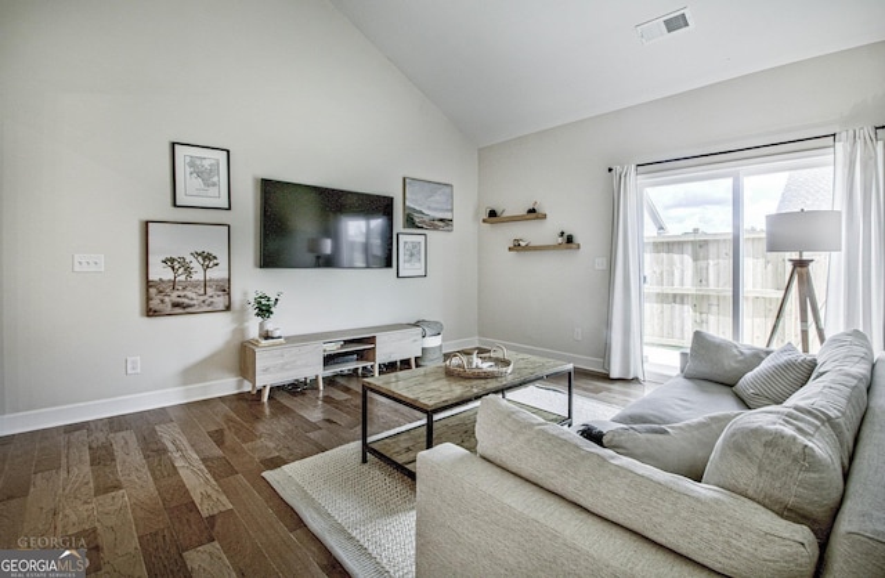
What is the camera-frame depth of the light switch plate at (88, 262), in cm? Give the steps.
Opposite edges: (72, 263), (104, 263)
Physical span across the view ≈ 23.5 cm
Span in the image = 104 - 72 = 32 px
Focal length ≈ 430 px
Distance from the camera = focal length · physical span / span in the image = 430 · 23.5 / 32 = 315.8 cm
